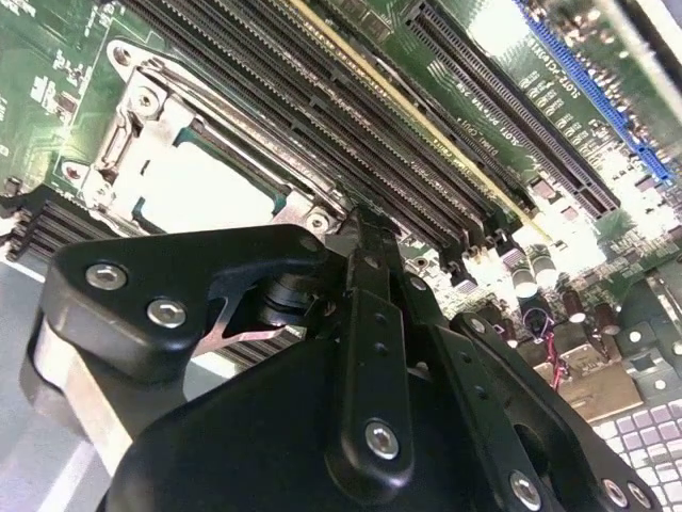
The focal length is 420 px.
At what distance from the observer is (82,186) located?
0.538 feet

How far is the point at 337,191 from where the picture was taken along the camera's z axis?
0.152 meters

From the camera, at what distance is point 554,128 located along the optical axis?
0.412ft

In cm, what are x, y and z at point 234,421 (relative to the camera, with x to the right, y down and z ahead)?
(-1.5, 2.4, 6.1)

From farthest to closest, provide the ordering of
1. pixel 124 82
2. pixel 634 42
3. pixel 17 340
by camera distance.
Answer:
pixel 17 340 → pixel 124 82 → pixel 634 42

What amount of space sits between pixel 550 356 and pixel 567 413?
3.62 inches

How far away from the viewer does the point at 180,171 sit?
14.7 cm

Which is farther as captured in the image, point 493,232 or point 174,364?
point 493,232

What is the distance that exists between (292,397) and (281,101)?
95mm

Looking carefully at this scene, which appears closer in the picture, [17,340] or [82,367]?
[82,367]

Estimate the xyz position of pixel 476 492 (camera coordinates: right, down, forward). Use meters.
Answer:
(0.021, 0.037, 0.064)

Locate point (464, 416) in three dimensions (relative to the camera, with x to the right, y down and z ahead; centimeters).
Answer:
(2.2, 2.9, 7.5)

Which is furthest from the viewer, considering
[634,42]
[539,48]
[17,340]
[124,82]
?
[17,340]

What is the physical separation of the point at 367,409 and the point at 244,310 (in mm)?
49

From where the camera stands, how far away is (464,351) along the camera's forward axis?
0.092m

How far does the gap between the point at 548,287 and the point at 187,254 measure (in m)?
0.144

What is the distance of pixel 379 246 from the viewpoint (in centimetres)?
13.3

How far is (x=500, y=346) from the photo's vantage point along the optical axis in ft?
0.362

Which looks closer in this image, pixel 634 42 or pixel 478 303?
pixel 634 42

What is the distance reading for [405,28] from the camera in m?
0.117

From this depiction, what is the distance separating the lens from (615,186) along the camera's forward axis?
138mm

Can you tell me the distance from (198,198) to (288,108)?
0.158ft
